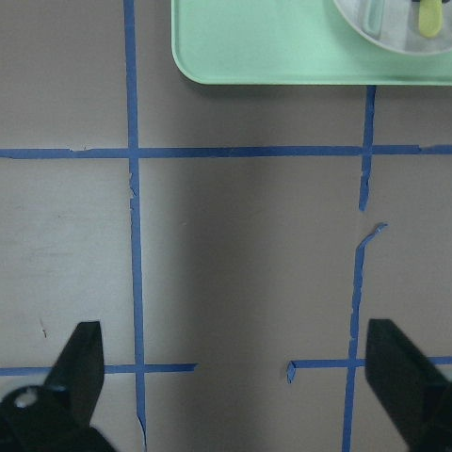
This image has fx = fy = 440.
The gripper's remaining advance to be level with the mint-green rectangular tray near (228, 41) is thirty centimetres.
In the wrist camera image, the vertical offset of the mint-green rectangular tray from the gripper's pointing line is sixteen centimetres up.
